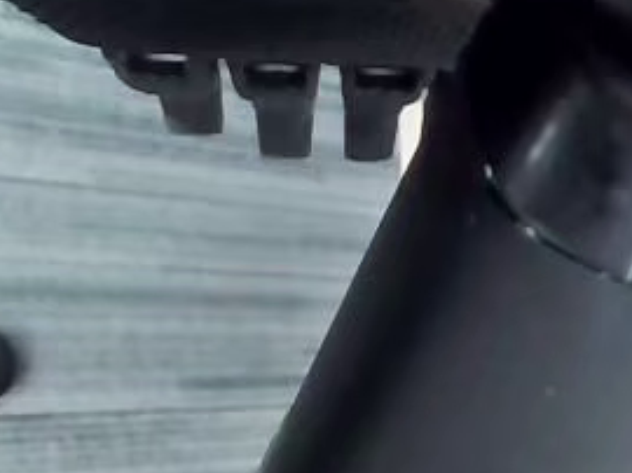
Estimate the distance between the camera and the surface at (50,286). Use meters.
Roughly 0.582 m
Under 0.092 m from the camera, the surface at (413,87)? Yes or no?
No
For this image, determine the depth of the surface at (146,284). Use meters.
Roughly 0.609 m
